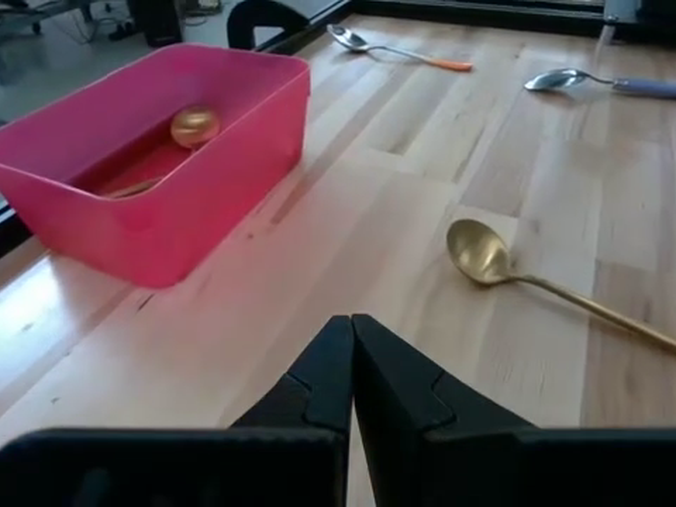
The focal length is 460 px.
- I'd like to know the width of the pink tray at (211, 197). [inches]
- The pink tray at (211, 197): about 7.5 inches.
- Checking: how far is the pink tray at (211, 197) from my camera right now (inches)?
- Roughly 9.9 inches from the viewpoint.
